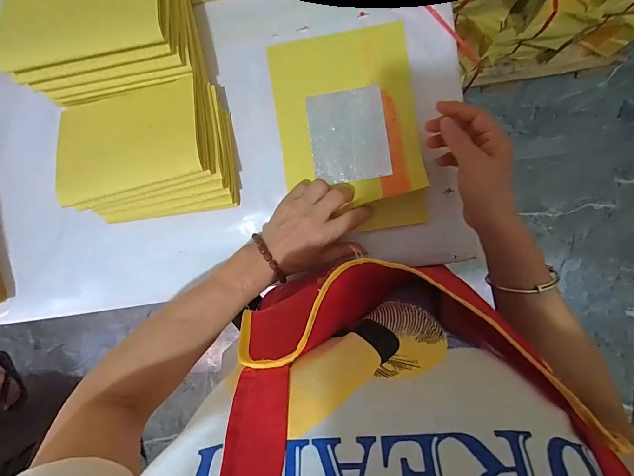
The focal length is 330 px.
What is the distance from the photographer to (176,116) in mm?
334

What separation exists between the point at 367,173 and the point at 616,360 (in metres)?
1.571

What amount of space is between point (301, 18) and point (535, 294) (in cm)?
38.6

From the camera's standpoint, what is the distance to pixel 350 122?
1.265 ft

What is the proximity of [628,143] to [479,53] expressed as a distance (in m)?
0.763

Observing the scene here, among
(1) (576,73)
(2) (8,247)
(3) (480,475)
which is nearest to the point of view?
(3) (480,475)

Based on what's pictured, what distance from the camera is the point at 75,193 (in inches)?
13.38

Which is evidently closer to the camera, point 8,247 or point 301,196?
point 301,196

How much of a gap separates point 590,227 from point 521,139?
422 millimetres

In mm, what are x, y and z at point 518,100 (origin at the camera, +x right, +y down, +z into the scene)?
(758, -518, 1247)

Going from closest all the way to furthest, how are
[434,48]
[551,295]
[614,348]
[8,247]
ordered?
[551,295], [434,48], [8,247], [614,348]

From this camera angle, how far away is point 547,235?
4.106 ft

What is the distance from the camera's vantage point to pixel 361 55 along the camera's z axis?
0.376 m

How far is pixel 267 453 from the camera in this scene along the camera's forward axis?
0.136 m

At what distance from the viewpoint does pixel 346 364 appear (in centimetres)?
16.1

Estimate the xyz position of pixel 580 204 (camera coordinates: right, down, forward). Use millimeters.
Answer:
(975, -125, 1223)

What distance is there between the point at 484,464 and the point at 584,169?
1416mm

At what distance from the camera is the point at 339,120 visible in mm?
386

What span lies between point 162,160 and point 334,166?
18.5cm

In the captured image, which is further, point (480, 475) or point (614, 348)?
point (614, 348)

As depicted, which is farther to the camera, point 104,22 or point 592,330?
point 592,330

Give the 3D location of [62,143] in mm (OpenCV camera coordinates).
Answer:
(-274, -102, 355)

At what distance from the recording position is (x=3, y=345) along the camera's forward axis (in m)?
1.412
